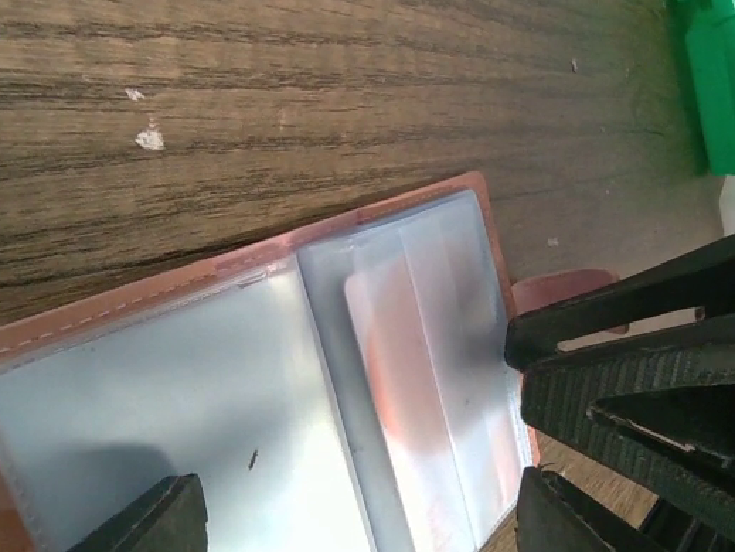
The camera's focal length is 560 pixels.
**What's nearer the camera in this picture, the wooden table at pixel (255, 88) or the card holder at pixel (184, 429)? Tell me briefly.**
The card holder is closer.

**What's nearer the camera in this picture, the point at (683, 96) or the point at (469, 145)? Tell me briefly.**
The point at (469, 145) is closer.

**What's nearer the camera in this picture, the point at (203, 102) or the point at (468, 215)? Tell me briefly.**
The point at (203, 102) is closer.

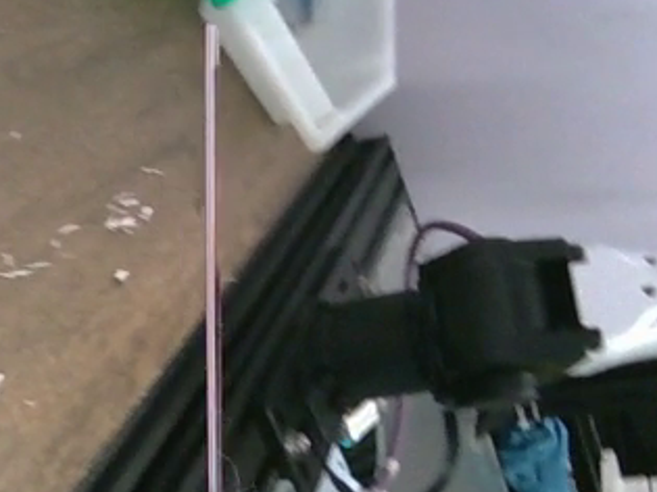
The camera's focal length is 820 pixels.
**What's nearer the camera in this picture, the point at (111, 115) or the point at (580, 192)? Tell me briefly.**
The point at (111, 115) is closer.

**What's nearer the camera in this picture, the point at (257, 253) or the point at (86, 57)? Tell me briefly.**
The point at (86, 57) is closer.

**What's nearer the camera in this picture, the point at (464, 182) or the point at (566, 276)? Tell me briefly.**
The point at (566, 276) is closer.

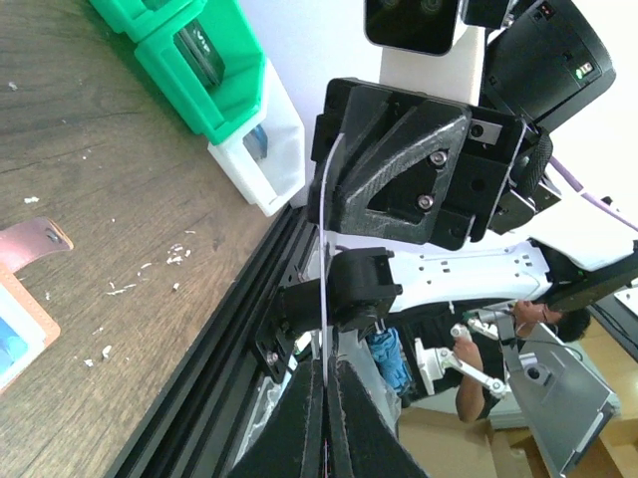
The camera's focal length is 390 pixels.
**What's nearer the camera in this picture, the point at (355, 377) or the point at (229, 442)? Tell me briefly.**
The point at (355, 377) is closer.

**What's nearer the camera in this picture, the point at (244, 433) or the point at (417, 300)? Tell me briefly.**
The point at (244, 433) is closer.

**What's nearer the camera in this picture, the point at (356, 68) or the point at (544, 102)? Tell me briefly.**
The point at (544, 102) is closer.

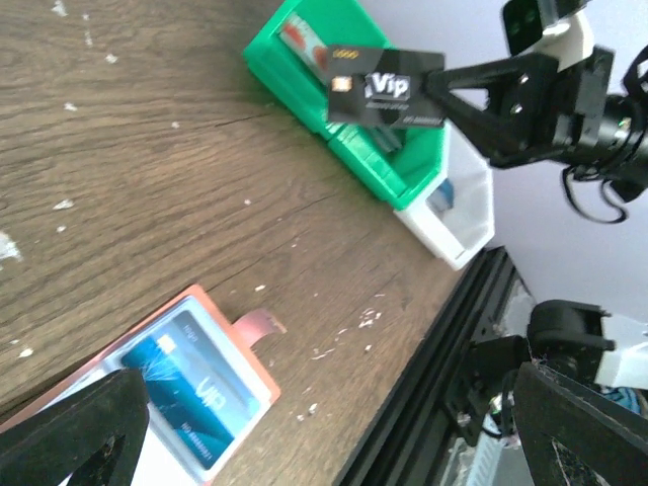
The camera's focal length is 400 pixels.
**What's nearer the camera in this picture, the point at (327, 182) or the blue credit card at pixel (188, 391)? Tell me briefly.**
The blue credit card at pixel (188, 391) is closer.

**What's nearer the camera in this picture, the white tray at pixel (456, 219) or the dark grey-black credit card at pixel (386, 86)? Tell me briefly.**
The dark grey-black credit card is closer.

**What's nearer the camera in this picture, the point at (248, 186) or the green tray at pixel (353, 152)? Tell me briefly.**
The point at (248, 186) is closer.

